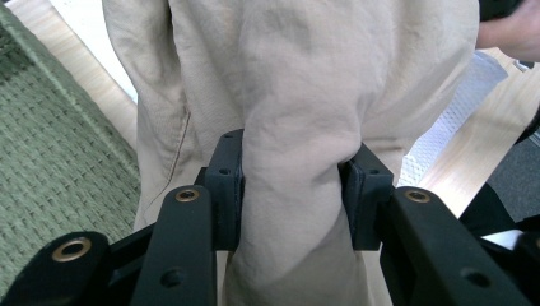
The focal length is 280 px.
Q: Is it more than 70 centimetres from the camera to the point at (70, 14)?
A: no
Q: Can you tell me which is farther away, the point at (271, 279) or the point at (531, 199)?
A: the point at (531, 199)
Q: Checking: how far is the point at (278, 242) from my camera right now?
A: about 8.0 centimetres
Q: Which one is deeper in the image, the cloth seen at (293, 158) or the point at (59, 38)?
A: the point at (59, 38)
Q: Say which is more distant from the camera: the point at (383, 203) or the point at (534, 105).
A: the point at (534, 105)
